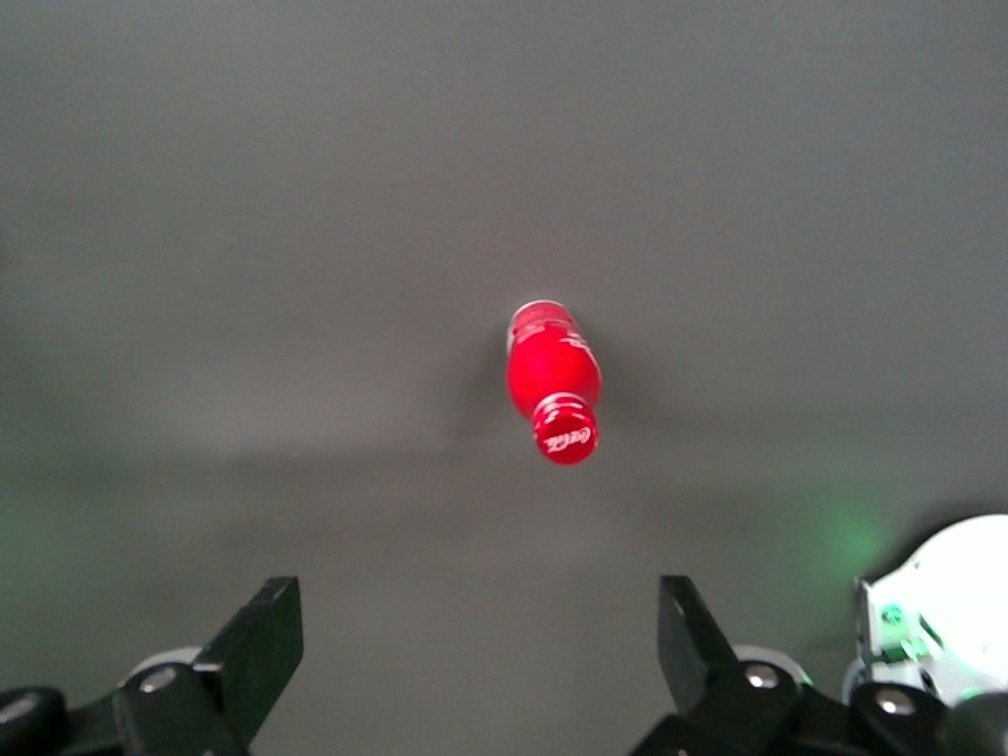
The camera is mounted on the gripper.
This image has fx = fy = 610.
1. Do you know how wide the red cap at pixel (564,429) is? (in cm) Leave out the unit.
2.7
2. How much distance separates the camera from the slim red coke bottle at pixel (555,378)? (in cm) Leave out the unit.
29.8
